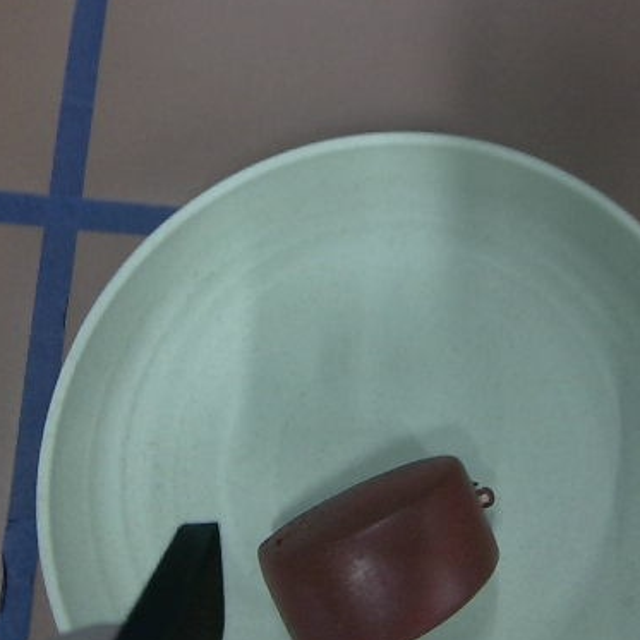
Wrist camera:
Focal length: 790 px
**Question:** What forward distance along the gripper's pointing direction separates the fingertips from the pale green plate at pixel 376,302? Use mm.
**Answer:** About 86 millimetres along the axis.

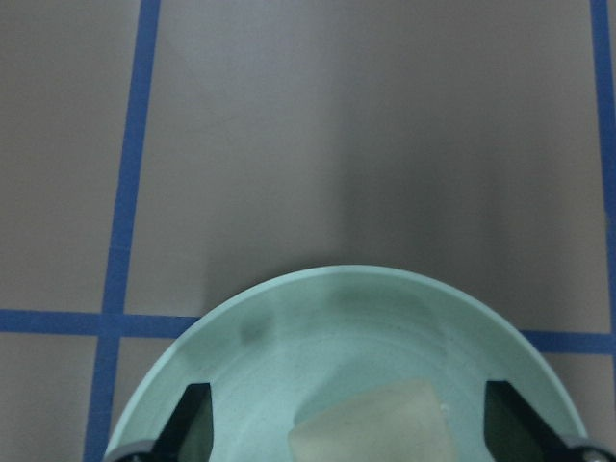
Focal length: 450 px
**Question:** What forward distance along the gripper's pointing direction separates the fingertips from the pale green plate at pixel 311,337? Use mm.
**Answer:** About 34 millimetres along the axis.

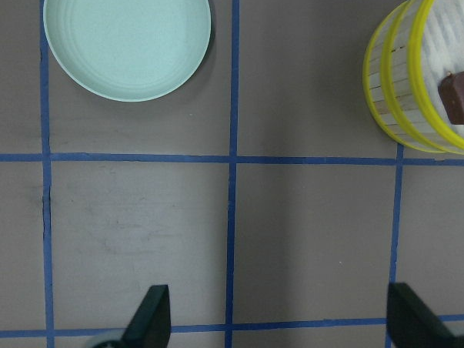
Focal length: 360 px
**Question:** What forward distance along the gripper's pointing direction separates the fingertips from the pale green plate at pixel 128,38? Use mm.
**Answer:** About 317 millimetres along the axis.

